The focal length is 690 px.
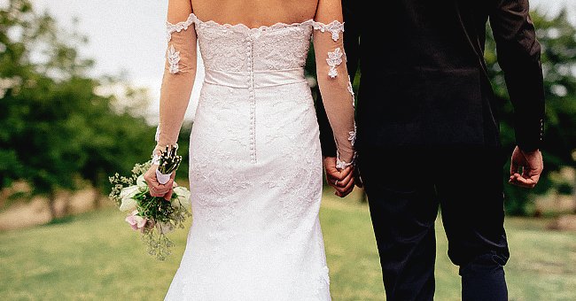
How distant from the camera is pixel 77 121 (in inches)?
607

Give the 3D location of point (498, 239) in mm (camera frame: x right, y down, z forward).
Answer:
(876, 371, 2881)

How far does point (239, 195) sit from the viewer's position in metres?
3.05

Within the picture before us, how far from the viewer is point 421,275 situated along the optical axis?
2.88 metres

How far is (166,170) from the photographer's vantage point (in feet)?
10.0

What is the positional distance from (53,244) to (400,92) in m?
8.40

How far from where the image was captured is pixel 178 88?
2.99 meters

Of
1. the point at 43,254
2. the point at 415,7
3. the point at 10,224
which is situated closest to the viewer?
the point at 415,7

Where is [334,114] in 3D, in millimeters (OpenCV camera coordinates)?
(210, -162, 3129)

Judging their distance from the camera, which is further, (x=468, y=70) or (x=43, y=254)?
(x=43, y=254)

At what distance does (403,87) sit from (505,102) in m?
16.4

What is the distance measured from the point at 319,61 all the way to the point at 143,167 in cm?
98

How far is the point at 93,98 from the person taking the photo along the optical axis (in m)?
17.5

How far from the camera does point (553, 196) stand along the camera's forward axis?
1938cm

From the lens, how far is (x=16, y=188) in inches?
562

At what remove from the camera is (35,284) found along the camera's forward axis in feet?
22.7

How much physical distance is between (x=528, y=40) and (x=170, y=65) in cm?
149

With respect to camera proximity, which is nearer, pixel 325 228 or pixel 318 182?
pixel 318 182

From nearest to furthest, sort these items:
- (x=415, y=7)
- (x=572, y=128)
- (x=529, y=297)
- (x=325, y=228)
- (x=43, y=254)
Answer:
(x=415, y=7) < (x=529, y=297) < (x=43, y=254) < (x=325, y=228) < (x=572, y=128)

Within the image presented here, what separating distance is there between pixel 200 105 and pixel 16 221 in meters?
13.8

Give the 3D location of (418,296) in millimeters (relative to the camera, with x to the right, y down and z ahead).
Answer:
(540, 603, 2861)

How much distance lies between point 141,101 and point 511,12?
1916 centimetres

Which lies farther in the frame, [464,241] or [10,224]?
[10,224]
